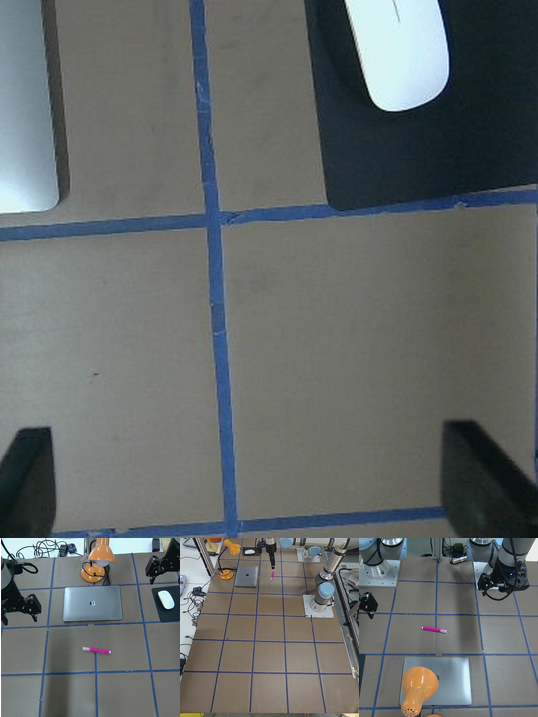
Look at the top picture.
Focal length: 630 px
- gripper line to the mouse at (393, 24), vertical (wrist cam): 15 centimetres up
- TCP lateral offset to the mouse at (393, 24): 11 centimetres right
